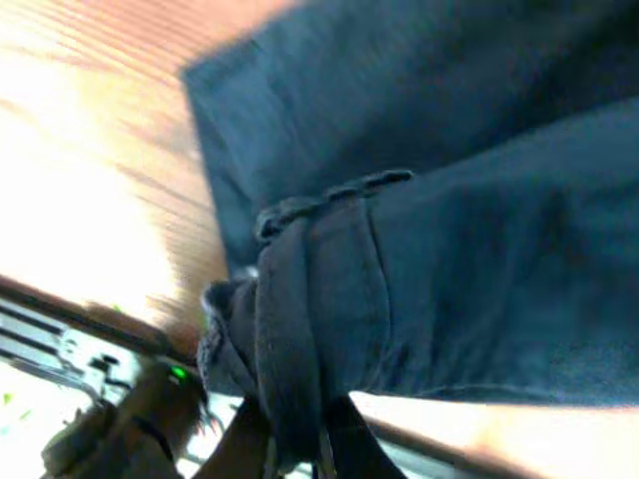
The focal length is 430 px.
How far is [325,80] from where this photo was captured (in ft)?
0.99

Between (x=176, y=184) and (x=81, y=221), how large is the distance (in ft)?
0.29

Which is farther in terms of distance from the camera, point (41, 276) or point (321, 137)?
point (41, 276)

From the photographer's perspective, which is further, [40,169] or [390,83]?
[40,169]

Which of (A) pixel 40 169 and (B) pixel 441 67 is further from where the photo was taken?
(A) pixel 40 169

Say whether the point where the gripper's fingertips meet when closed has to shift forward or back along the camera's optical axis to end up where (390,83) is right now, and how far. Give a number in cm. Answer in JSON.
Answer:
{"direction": "forward", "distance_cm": 19.9}

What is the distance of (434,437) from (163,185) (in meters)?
0.30

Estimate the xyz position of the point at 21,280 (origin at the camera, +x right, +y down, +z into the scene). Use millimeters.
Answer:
(-260, 35, 362)

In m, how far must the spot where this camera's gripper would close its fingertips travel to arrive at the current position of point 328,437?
0.03

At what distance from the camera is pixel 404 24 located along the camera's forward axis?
0.28 m

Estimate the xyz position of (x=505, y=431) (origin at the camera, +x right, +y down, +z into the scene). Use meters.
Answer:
(0.147, 0.153, 0.350)

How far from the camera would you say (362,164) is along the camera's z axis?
0.31 metres

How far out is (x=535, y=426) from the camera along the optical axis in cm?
34.6

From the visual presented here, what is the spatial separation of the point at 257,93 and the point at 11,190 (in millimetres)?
225

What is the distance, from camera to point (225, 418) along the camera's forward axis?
332 mm

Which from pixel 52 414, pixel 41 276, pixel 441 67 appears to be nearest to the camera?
pixel 441 67

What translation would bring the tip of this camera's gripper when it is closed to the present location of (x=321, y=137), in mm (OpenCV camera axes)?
(7, -106, 214)

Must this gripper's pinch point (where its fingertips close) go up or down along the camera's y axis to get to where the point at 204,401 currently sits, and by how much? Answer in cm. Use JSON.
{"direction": "down", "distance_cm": 9.2}

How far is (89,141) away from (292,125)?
0.16m

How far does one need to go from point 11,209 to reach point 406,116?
1.077 feet

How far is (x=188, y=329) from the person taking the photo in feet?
1.17

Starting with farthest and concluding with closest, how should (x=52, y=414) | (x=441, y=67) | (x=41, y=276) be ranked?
1. (x=41, y=276)
2. (x=52, y=414)
3. (x=441, y=67)

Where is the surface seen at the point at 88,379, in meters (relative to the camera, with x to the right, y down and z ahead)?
(-0.180, 0.109, 0.325)

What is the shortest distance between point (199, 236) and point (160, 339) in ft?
0.33

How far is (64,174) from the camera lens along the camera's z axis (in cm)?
33.8

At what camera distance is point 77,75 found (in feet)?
1.05

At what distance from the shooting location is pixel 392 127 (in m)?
0.30
